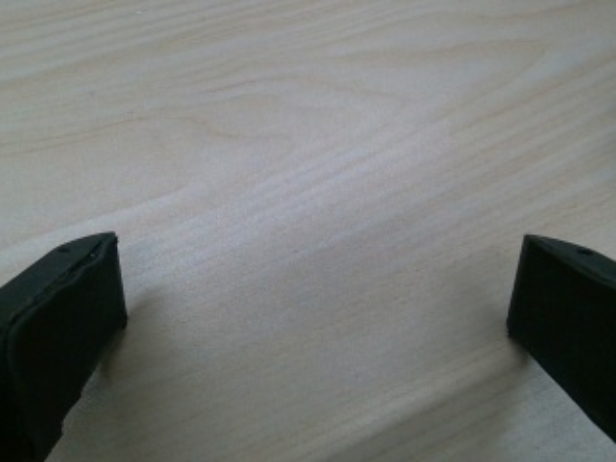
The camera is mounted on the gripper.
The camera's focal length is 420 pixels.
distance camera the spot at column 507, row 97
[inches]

5.3 in

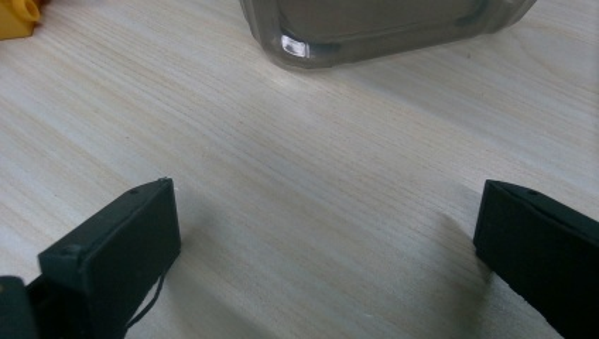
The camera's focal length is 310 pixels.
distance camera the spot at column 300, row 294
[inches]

3.6 in

